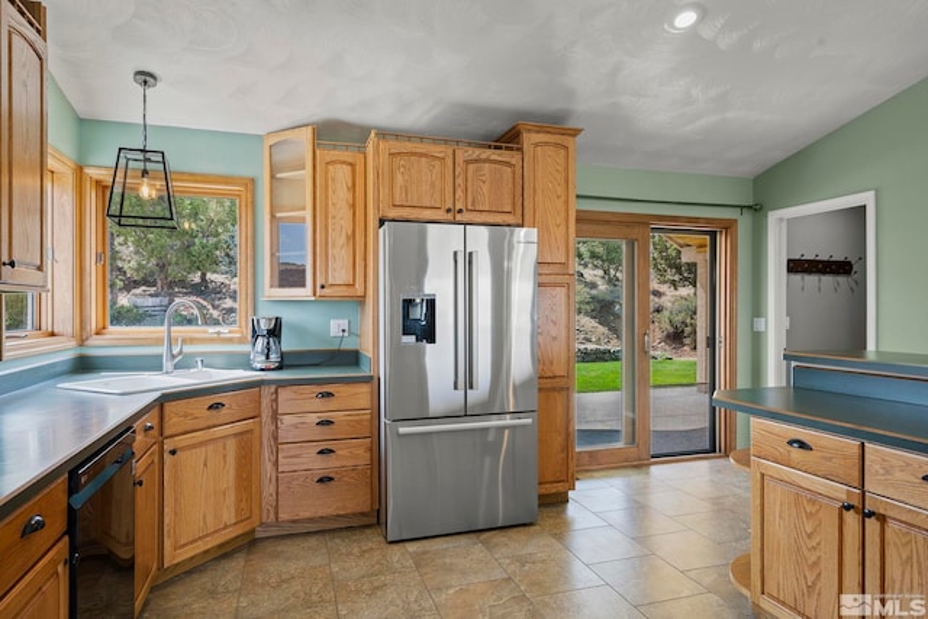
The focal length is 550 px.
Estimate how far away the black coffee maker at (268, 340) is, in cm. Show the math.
Edge pixels: (266, 316), (266, 370)
True size: about 33.2 cm
Size in the image = 370 - 316 = 54 px
Distance = focal length * true size / size in the image = 550 * 33.2 / 54 = 338.1 cm
